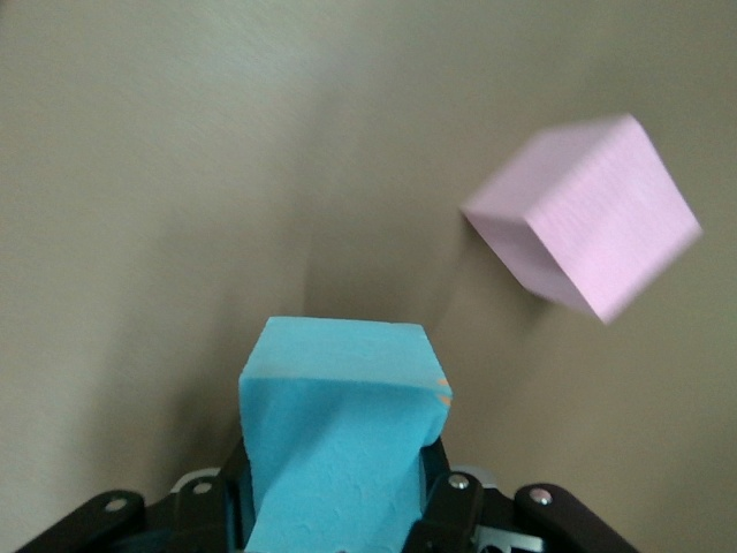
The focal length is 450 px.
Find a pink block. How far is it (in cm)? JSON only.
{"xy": [585, 214], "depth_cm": 17.3}
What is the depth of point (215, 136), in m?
0.20
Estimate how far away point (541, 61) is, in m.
0.22
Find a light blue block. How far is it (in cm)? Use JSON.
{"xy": [341, 427], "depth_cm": 12.6}
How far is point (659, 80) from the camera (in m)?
0.23
